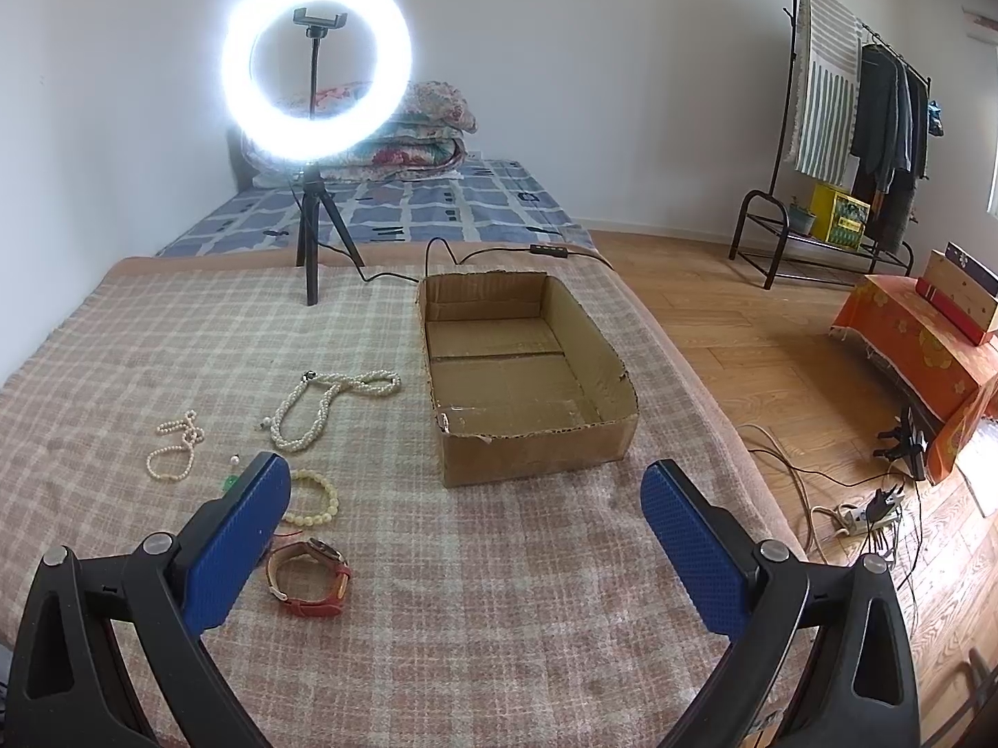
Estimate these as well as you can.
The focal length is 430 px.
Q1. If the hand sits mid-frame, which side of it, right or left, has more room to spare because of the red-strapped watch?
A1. right

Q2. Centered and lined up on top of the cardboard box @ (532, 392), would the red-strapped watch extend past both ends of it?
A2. no

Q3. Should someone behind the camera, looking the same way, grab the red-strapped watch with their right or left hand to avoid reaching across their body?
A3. left

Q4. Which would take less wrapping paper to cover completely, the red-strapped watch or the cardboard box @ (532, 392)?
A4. the red-strapped watch

